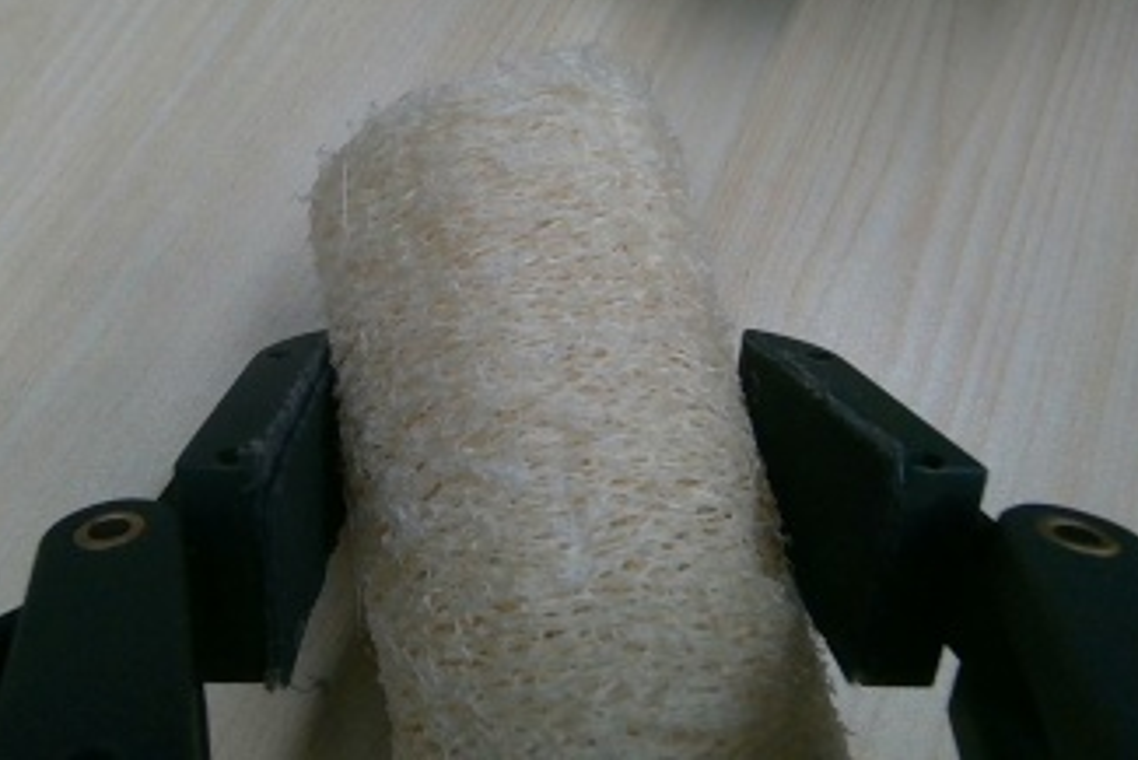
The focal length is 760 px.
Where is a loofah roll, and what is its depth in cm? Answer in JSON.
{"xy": [583, 611], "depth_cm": 6.4}
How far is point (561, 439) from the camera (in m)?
0.07
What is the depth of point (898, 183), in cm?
14.3
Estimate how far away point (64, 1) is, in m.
0.14
